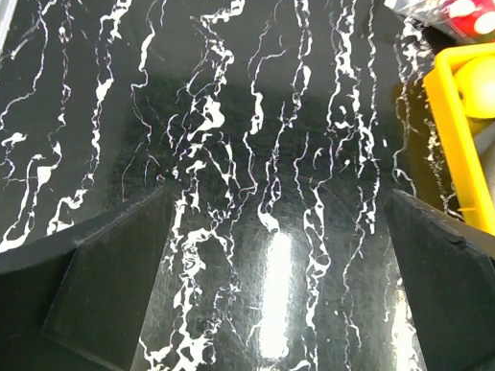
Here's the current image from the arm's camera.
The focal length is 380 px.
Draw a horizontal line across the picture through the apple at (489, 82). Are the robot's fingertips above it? no
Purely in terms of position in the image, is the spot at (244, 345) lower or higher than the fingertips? lower
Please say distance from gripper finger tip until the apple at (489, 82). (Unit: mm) around 409 mm
